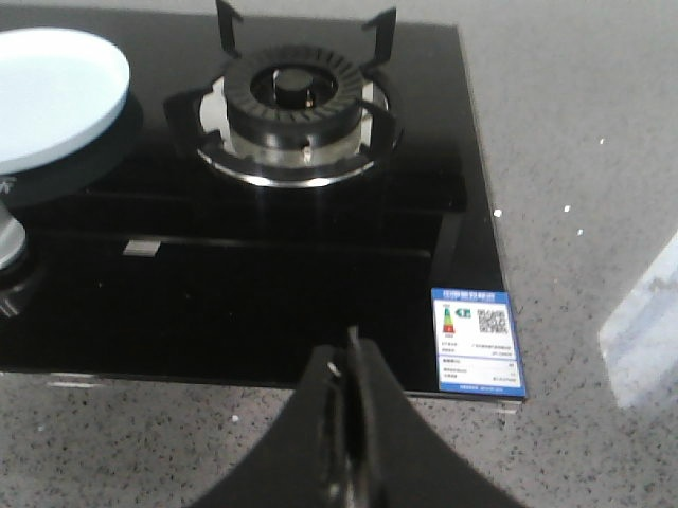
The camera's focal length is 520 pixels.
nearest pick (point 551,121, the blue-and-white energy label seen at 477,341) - The blue-and-white energy label seen at 477,341
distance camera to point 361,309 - 31.0 cm
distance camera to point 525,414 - 27.9 cm
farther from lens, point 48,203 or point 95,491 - Point 48,203
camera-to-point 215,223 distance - 35.3 cm
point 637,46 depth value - 53.5 cm
